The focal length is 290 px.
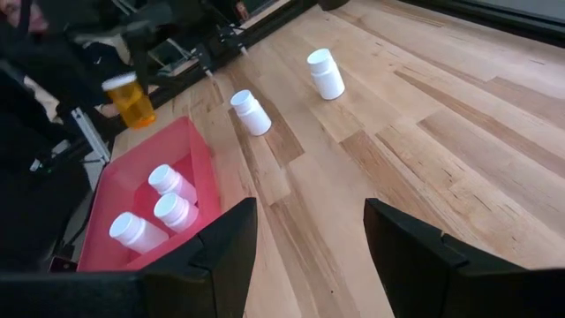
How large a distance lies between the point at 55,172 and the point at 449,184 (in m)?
0.934

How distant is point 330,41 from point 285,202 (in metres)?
0.375

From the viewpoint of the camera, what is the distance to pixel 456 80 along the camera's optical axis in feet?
1.223

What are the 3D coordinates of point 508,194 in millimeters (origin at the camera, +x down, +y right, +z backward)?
(33, 204, -262)

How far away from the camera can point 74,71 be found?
0.337m

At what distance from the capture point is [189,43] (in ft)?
2.339

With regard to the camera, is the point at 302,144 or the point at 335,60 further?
the point at 335,60

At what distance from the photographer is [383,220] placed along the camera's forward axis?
8.8cm

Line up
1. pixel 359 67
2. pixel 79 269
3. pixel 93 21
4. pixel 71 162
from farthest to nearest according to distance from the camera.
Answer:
pixel 71 162, pixel 359 67, pixel 79 269, pixel 93 21

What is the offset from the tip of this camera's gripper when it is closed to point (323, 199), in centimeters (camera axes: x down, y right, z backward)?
(3.0, 3.5, -24.0)

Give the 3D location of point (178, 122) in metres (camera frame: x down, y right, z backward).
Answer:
(-0.064, -0.187, -0.500)

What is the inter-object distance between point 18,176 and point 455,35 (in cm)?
101.9

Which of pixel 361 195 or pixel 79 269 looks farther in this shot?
pixel 79 269

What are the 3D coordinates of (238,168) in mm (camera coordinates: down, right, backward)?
(14, -74, -457)

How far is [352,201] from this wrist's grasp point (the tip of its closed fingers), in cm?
23.2

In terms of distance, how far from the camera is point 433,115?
35.5cm

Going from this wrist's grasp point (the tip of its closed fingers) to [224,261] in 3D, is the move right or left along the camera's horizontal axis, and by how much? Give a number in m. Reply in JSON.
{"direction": "left", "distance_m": 0.025}

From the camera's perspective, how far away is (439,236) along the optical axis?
0.074m

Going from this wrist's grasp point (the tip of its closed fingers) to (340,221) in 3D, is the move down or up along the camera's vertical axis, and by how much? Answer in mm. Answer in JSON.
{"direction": "down", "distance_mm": 51}

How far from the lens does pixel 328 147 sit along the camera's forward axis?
400 millimetres

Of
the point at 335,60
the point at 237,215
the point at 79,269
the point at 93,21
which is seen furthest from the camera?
the point at 335,60

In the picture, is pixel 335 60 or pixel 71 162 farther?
pixel 71 162

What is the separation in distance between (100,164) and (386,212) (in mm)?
791

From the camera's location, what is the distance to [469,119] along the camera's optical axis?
328 millimetres

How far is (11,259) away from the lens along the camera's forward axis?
194.9cm

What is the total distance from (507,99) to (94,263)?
55.8cm

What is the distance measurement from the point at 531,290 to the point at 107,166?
1.914 feet
